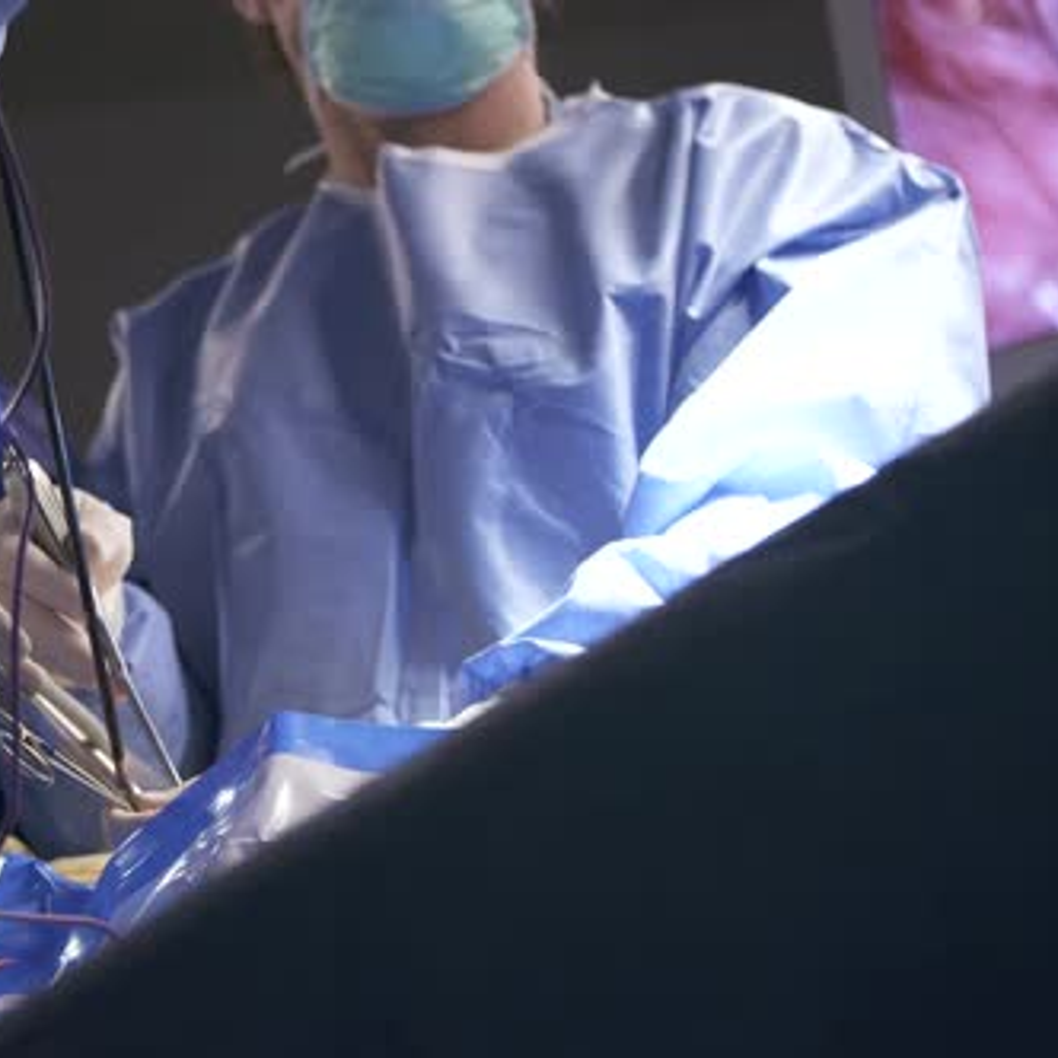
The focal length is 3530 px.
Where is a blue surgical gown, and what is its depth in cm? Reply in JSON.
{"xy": [527, 393], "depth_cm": 213.0}
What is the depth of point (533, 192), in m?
2.237
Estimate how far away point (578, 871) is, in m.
1.130
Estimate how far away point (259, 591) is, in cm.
220.6
